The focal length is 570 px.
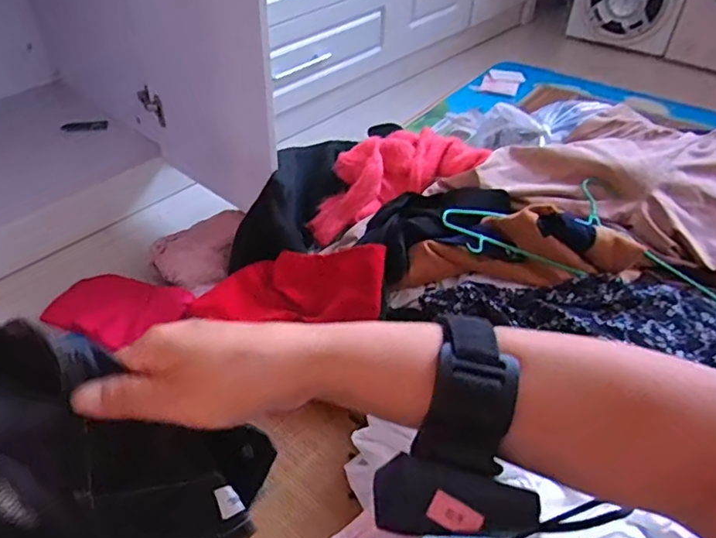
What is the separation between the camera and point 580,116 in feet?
3.877

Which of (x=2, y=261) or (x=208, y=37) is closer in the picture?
(x=208, y=37)

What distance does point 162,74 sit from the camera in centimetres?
102.1

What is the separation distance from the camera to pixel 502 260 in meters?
0.820

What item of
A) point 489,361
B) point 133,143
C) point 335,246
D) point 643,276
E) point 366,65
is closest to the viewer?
point 489,361

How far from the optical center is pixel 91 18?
109.6cm

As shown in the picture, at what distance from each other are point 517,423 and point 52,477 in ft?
0.752

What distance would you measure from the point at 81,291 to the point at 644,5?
1.845m

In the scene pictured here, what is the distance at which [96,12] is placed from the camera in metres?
1.075

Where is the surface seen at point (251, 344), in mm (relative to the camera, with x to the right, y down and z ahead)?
(-51, 36, 267)

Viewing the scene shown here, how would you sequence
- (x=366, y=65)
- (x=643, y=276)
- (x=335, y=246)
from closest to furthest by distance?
(x=643, y=276) → (x=335, y=246) → (x=366, y=65)

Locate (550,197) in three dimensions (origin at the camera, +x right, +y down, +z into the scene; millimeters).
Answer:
(292, -110, 918)

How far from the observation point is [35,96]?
1.209m

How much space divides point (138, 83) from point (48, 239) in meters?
0.466

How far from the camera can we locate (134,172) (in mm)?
1274

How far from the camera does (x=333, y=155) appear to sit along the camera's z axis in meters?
1.200

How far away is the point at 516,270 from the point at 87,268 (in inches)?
39.59

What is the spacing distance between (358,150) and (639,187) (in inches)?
18.33

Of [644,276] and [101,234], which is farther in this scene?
[101,234]

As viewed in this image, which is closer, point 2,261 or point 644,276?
point 644,276

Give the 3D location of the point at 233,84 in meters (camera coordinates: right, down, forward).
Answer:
(-0.194, -0.286, 0.877)

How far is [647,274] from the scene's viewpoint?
85.4 cm

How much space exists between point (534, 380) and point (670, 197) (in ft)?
2.461
